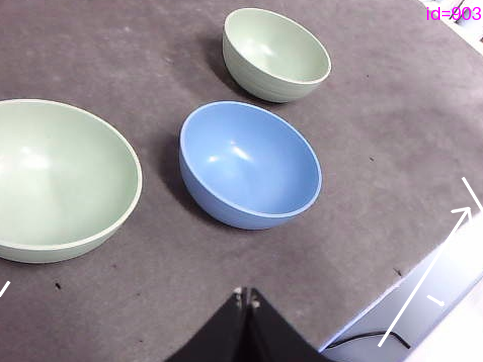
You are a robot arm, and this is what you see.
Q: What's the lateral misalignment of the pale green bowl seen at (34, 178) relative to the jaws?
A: Left: 0.173 m
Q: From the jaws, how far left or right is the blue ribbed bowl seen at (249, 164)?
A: Right: 0.003 m
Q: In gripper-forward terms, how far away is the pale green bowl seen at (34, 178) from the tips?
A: Around 0.249 m
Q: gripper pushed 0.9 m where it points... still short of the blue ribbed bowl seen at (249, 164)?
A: No
